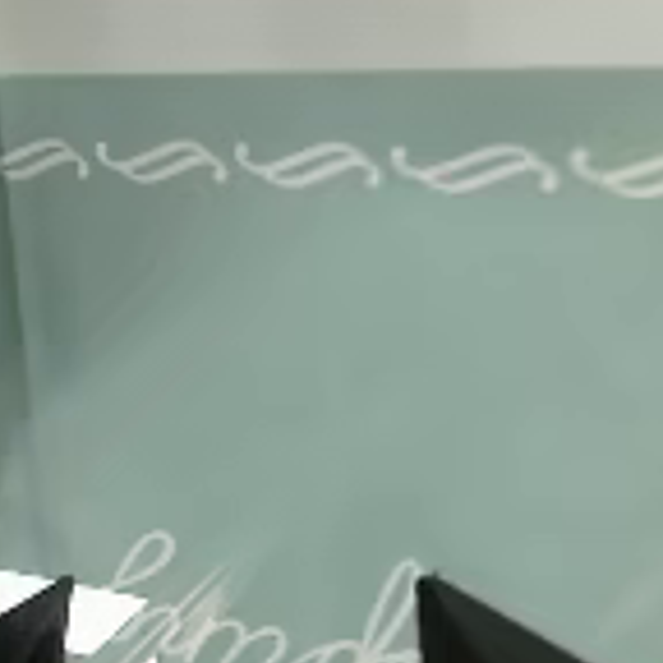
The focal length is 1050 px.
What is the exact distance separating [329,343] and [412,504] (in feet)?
0.140

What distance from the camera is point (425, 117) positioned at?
22.4cm

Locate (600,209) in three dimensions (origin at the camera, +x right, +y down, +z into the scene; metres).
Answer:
(0.053, -0.024, 0.217)

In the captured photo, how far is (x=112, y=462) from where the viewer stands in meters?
0.275

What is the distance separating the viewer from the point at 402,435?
0.244 metres

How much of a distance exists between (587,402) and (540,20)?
78mm

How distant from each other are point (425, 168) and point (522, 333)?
0.040 meters

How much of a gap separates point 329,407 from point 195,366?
0.117 ft

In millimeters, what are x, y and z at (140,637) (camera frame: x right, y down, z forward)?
(-53, 86, 288)

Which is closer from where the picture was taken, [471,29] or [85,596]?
[471,29]

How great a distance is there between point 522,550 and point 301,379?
0.064m

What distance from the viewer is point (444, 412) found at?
0.784ft

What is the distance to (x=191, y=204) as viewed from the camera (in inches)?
9.74

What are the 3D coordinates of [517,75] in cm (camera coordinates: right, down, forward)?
(3.6, -5.0, 21.7)

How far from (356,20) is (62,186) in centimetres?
8.4

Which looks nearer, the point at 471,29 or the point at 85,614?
the point at 471,29

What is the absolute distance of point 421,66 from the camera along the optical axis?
222 mm

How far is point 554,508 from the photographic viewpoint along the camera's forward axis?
23.6 centimetres

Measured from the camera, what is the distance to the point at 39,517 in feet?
0.947

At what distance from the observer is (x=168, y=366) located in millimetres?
261
